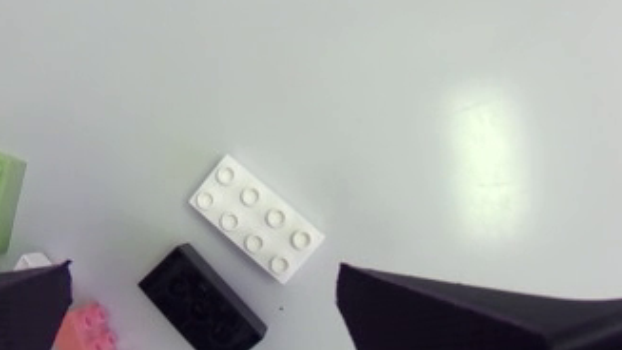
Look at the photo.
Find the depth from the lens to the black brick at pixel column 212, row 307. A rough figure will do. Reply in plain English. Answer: Somewhere near 8 inches.
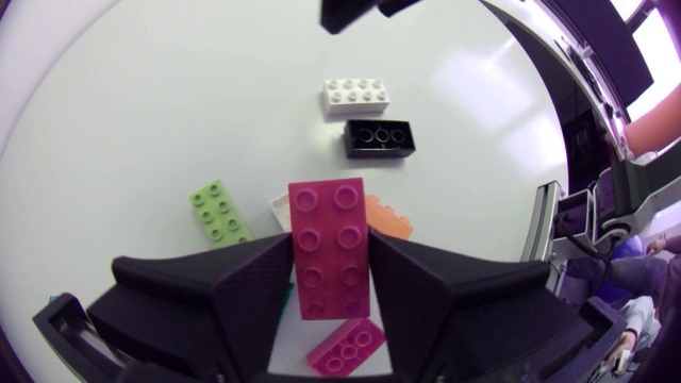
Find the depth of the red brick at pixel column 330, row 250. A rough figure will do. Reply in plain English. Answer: Somewhere near 4 inches.
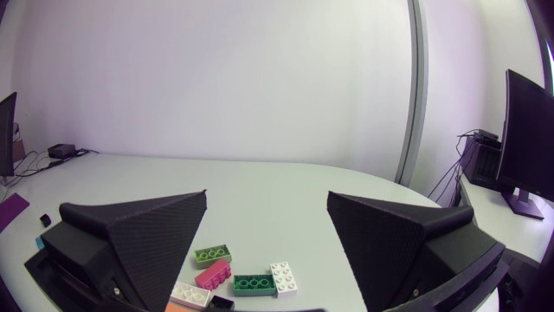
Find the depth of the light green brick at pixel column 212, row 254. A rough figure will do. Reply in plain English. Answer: Somewhere near 12 inches.
